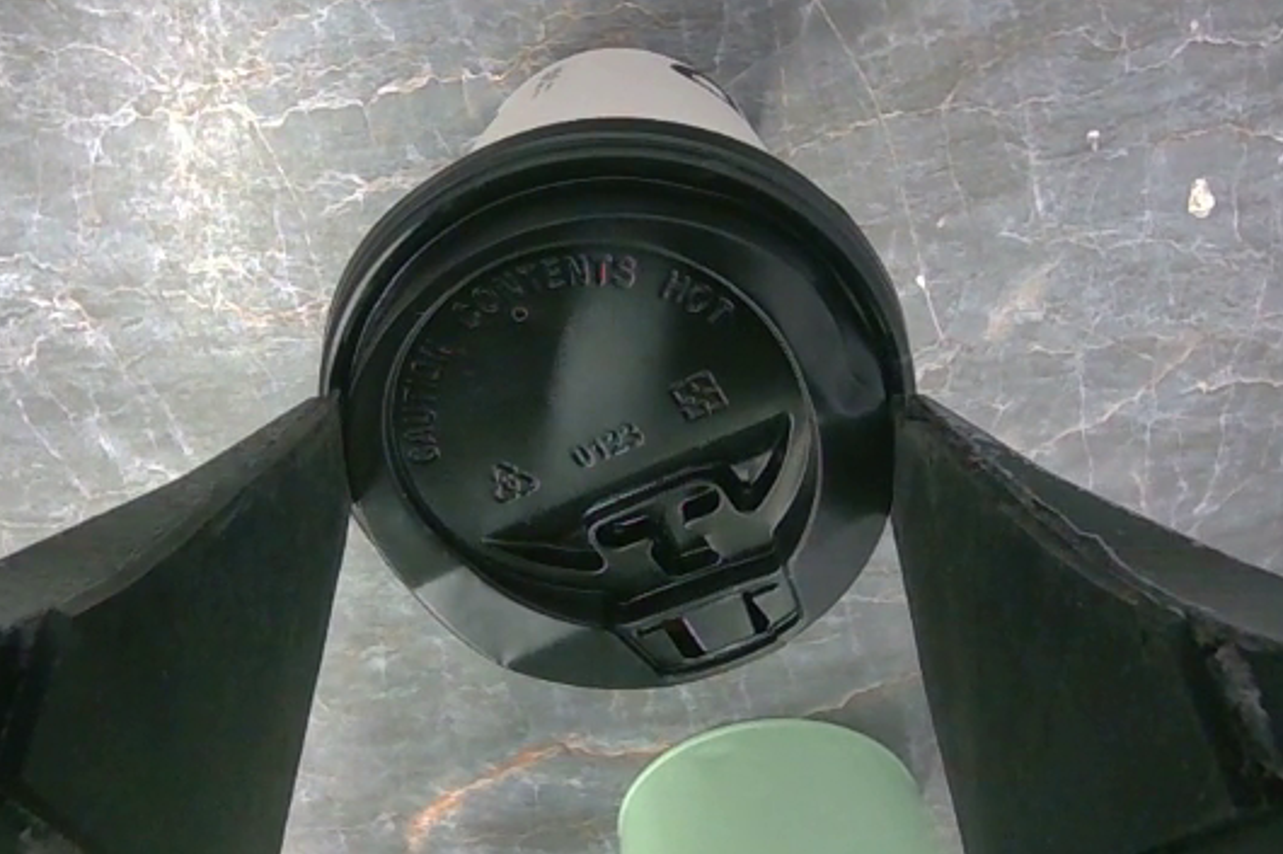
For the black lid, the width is 8.3 cm.
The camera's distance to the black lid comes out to 14.4 cm.
